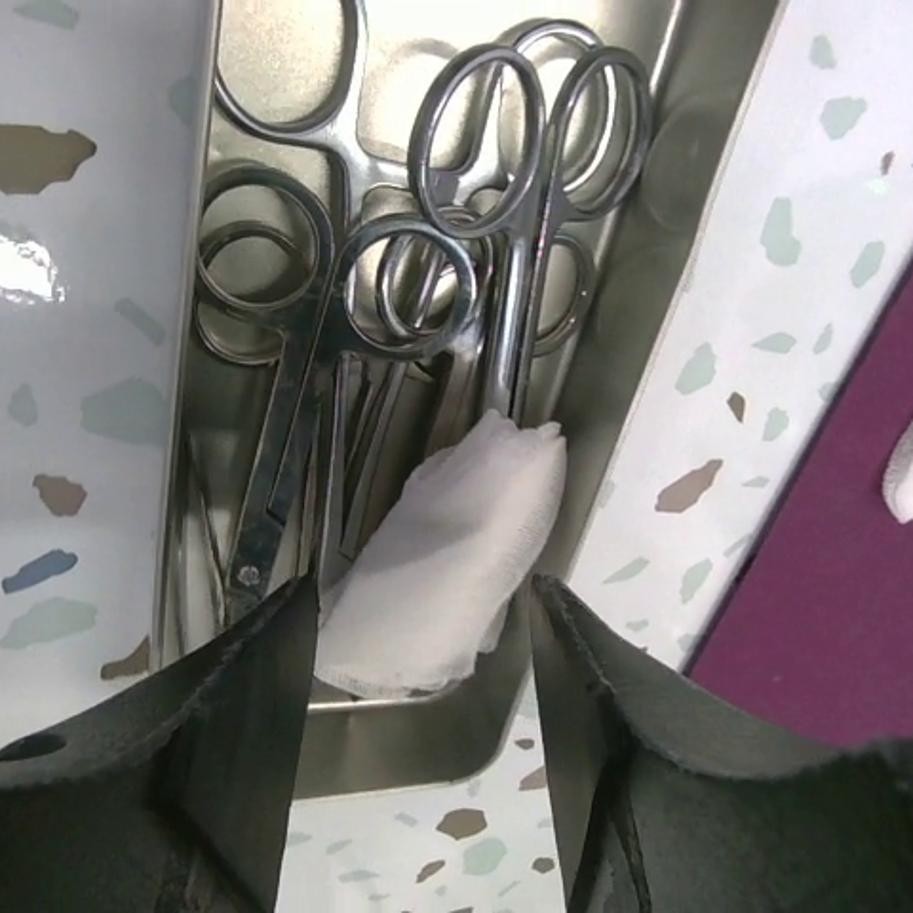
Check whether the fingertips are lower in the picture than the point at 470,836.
No.
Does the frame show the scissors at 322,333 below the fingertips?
No.
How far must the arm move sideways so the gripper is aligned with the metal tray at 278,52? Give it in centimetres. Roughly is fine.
Left by 2 centimetres.
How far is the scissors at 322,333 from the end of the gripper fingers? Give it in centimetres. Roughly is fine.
5 centimetres.
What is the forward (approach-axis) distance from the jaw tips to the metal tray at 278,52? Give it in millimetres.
53 millimetres.
